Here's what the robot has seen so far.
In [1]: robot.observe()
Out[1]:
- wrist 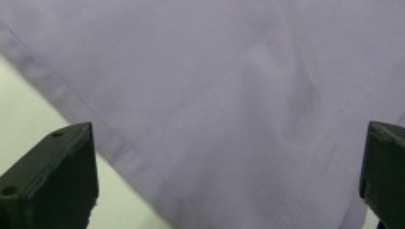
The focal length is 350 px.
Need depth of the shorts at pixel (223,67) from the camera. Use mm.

Roughly 184 mm

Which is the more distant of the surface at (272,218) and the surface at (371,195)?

The surface at (272,218)

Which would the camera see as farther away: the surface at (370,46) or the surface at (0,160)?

The surface at (370,46)

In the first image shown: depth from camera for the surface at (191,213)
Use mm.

Roughly 151 mm

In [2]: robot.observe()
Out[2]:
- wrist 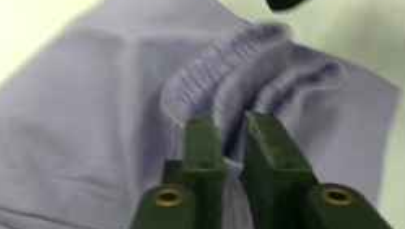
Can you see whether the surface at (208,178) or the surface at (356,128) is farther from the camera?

The surface at (356,128)

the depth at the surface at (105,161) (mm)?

Roughly 172 mm

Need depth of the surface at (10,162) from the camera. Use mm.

Roughly 169 mm

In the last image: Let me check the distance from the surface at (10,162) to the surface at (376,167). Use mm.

Roughly 201 mm

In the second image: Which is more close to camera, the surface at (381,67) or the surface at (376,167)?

The surface at (376,167)

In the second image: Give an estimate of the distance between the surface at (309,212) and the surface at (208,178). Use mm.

Roughly 22 mm

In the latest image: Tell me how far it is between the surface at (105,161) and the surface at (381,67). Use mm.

Roughly 219 mm

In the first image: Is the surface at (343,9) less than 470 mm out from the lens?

Yes

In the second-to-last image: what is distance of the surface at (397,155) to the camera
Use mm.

Roughly 85 mm

